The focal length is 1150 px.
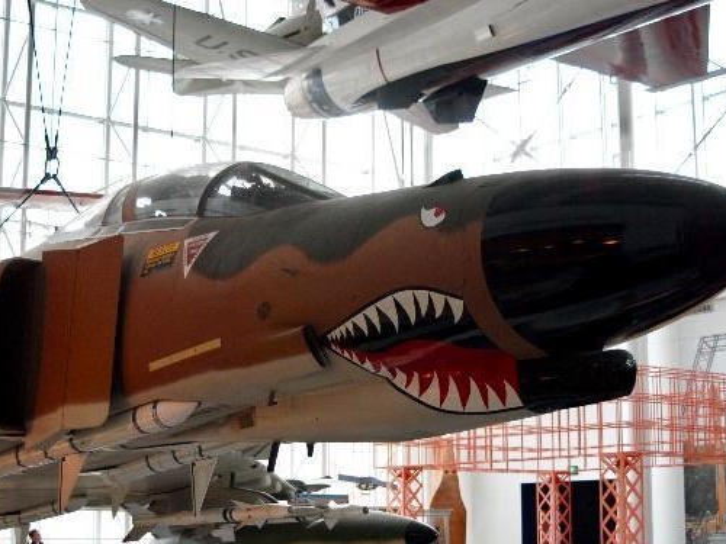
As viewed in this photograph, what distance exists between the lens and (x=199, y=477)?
5.68 meters

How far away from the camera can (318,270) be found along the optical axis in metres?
3.86

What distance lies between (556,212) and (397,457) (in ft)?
70.4

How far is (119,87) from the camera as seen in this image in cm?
2366

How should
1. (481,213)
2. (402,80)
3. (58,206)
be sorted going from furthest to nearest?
(58,206), (402,80), (481,213)

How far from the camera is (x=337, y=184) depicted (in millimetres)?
26869

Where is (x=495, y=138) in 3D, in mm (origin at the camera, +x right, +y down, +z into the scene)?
(2931, -2947, 25342)

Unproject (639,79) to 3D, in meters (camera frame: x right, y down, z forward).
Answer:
(3.85, -2.69, 16.01)

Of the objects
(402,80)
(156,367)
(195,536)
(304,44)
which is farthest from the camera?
(304,44)

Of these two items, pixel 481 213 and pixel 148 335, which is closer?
pixel 481 213

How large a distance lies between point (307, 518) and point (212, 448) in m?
4.91

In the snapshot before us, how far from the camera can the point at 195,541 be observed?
962 cm

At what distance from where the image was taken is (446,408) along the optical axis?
12.0 feet

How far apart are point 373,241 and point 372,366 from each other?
404mm

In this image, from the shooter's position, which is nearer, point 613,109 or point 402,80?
point 402,80

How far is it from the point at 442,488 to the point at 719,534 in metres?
4.92

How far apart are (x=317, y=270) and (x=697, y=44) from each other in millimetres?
12383

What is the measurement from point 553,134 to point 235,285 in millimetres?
20159

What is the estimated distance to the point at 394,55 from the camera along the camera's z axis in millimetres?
13502

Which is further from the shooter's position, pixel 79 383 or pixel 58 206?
pixel 58 206

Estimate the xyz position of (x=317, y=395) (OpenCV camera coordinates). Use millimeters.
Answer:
(-169, 456, 4228)

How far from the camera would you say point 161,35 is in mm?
15576

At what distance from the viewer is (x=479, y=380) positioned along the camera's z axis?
352 centimetres
